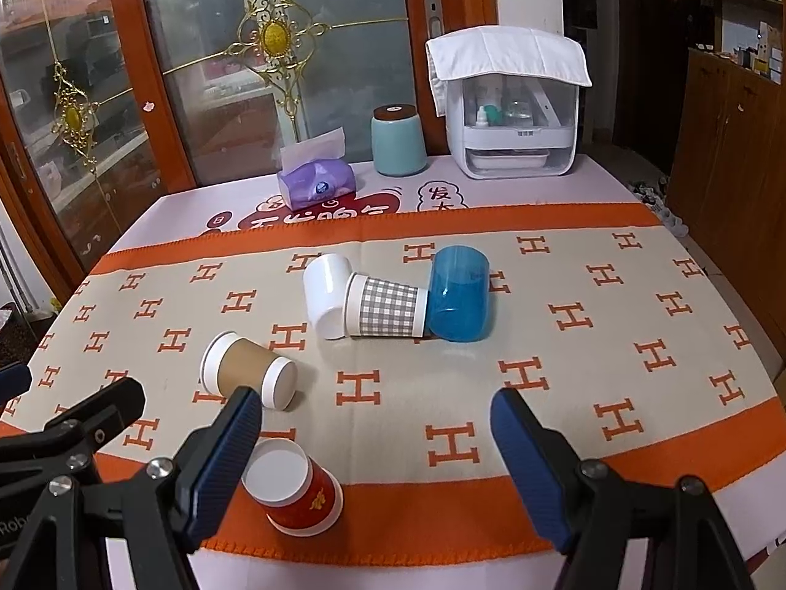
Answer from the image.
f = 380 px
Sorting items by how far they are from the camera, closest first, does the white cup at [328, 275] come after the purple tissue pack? no
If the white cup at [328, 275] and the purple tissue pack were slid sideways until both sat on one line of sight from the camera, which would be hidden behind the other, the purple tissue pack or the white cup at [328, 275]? the purple tissue pack
